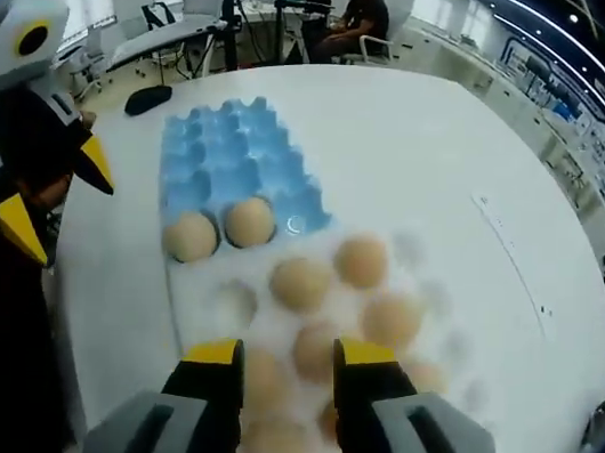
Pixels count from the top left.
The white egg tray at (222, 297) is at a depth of 6 inches.
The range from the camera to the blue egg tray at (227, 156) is 10 inches.
